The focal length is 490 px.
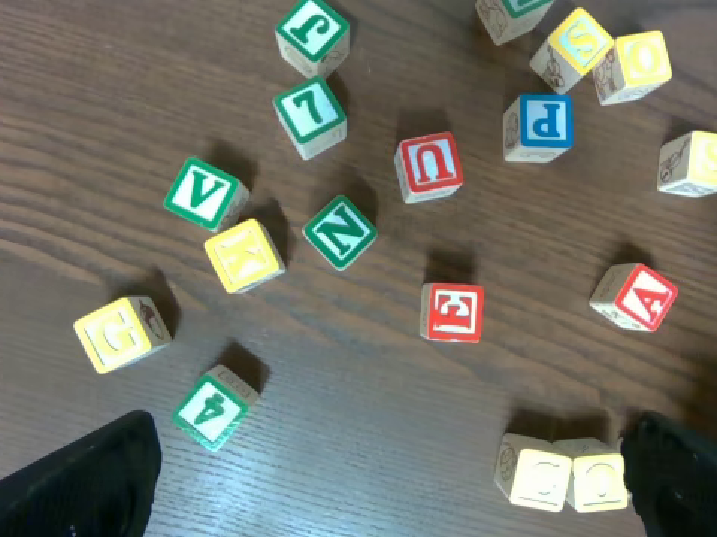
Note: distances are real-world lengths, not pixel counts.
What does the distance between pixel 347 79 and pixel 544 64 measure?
0.12 metres

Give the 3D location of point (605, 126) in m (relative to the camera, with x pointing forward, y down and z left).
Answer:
(0.295, -0.090, -0.156)

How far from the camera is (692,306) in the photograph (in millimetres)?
290

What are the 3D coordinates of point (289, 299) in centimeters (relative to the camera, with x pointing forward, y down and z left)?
(28.5, 1.8, 4.0)

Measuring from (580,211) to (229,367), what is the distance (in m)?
0.23

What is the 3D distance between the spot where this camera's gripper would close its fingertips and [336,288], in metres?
0.19

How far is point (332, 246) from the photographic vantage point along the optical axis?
257mm

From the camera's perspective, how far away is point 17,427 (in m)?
0.28

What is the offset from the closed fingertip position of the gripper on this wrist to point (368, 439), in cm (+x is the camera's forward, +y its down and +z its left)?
(18.7, 6.6, -0.1)

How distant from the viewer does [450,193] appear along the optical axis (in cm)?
28.3

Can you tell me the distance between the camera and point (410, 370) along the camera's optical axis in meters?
0.28

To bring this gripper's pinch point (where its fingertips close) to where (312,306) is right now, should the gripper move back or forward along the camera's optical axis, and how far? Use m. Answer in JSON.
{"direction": "forward", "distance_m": 0.190}

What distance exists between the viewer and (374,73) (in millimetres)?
294

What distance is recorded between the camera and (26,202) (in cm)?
28.5

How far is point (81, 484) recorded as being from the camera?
0.247 feet

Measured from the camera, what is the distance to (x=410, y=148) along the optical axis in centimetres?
26.1

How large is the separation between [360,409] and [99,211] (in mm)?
188

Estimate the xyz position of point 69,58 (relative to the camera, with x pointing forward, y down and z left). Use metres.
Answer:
(0.290, -0.122, 0.167)

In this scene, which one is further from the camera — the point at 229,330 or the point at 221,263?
the point at 229,330

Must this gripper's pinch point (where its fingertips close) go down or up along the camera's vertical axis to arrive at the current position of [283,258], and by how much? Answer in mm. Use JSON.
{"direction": "up", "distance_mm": 39}

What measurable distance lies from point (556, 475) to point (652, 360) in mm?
99

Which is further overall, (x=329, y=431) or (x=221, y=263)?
(x=329, y=431)

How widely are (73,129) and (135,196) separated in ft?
0.17

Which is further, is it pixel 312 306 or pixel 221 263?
pixel 312 306

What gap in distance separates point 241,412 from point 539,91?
0.841ft
